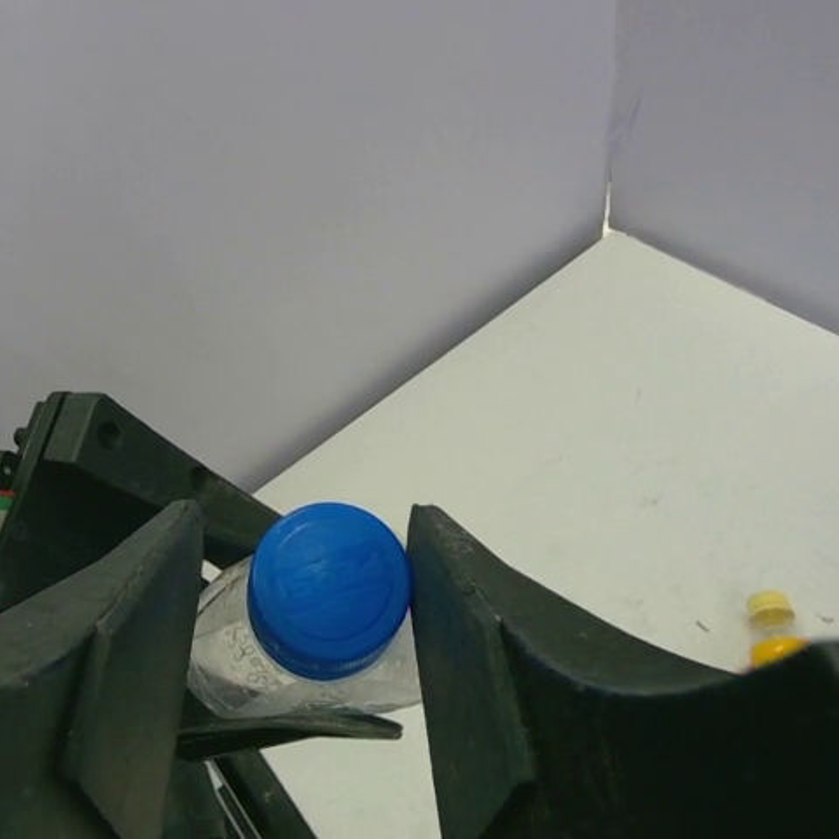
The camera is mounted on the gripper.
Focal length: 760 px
What does the blue cap measure across? (in m)
Answer: Best guess: 0.03 metres.
Estimate the camera's range to the small bottle @ (x=303, y=637). (in m)
Answer: Roughly 0.13 metres from the viewpoint.
camera to the blue cap distance pls
(in m)
Answer: It's roughly 0.13 metres from the lens.
